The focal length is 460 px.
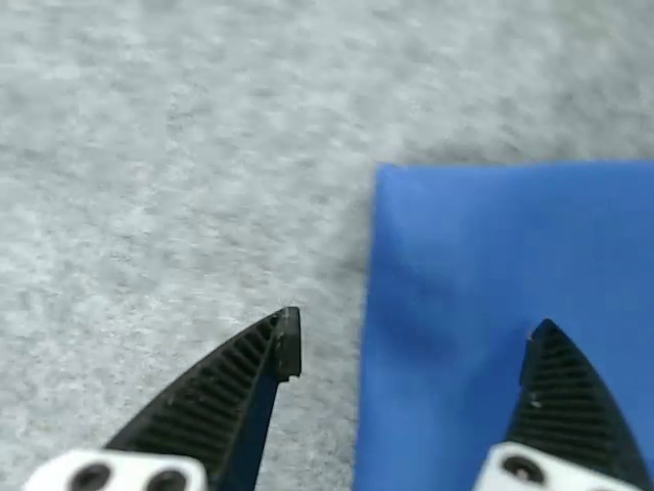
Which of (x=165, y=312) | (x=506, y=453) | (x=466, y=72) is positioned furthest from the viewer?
(x=165, y=312)

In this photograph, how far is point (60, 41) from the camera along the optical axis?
0.132 m

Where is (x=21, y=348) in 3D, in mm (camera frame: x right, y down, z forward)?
(-101, 37, 160)

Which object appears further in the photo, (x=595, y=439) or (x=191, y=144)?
(x=191, y=144)

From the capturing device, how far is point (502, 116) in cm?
13.5

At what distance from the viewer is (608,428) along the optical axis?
0.082m

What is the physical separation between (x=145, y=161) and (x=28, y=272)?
5.5 cm

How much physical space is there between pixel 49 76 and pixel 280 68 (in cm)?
6.7

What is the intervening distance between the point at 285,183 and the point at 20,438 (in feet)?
0.448

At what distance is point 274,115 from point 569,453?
10.8 centimetres

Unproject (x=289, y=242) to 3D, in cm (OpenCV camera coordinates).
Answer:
(-0.8, 0.1, 14.7)

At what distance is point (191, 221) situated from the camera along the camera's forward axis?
14.8cm

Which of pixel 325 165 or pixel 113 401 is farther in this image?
pixel 113 401

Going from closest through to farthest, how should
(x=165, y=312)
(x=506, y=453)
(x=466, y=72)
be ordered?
(x=506, y=453) < (x=466, y=72) < (x=165, y=312)

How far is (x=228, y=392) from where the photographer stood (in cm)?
9.5

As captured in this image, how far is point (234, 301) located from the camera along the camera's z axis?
0.510 ft

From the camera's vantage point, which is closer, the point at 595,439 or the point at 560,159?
the point at 595,439

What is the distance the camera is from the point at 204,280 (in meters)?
0.153

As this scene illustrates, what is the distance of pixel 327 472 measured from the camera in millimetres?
177

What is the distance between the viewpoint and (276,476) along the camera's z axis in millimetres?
177

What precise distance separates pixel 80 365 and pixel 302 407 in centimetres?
7.9

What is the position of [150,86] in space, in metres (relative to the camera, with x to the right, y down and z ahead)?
(-0.048, -0.045, 0.136)
